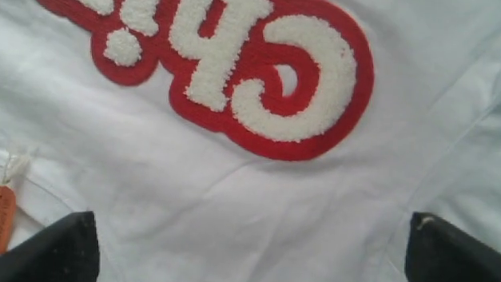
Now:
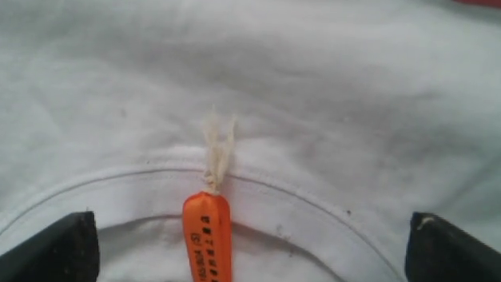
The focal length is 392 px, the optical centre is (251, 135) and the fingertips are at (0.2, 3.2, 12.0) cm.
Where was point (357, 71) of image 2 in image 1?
[108, 138]
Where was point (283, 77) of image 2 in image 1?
[69, 127]
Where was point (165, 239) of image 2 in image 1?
out of view
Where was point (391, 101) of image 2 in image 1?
[123, 161]
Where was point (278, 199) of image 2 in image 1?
[50, 201]
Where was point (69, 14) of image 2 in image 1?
out of view
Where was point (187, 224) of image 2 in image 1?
out of view
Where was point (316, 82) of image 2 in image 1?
[86, 137]
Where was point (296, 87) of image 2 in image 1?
[76, 136]
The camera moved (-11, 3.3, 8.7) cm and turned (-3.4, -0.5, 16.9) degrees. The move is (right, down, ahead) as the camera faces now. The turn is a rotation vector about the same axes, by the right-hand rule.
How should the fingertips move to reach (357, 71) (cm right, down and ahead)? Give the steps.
In image 1: (108, 138)
Lens distortion: small
Without the rotation = (108, 138) rotated by (3.4, 0.5, -16.9) degrees = (116, 156)
Disparity in x = 116 - 357 = -241 px
Pixels from centre = 116 - 251 = -135 px
Depth = (focal length * move right - pixels from centre * move ahead) / disparity = (392 * (-11) - (-135) * 8.7) / (-241) = (-4312 - (-1174.5)) / (-241) = -3137.5 / (-241) = 13.0 cm
Right of the camera = (x - centre x) * depth / focal length = (357 - 251) * 13.0 / 392 = 3.5 cm
Down from the camera = (y - centre y) * depth / focal length = (71 - 135) * 13.0 / 392 = -2.1 cm
Offset = (right, down, depth) - fingertips = (3.5, -2.1, 13.0) - (0.2, 3.2, 12.0) = (3.3, -5.3, 1.0) cm
If I closed now, would that point be between the fingertips? no
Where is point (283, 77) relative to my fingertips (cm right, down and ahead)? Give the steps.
In image 1: (69, 127)
Lens distortion: small
Without the rotation = (69, 127) rotated by (3.4, 0.5, -16.9) degrees = (75, 157)
Disparity in x = 75 - 283 = -208 px
Pixels from centre = 75 - 251 = -176 px
Depth = (focal length * move right - pixels from centre * move ahead) / disparity = (392 * (-11) - (-176) * 8.7) / (-208) = (-4312 - (-1531.2)) / (-208) = -2780.8 / (-208) = 13.4 cm
Right of the camera = (x - centre x) * depth / focal length = (283 - 251) * 13.4 / 392 = 1.1 cm
Down from the camera = (y - centre y) * depth / focal length = (77 - 135) * 13.4 / 392 = -2.0 cm
Offset = (right, down, depth) - fingertips = (1.1, -2.0, 13.4) - (0.2, 3.2, 12.0) = (0.9, -5.2, 1.4) cm
If I closed now, would that point be between the fingertips? no
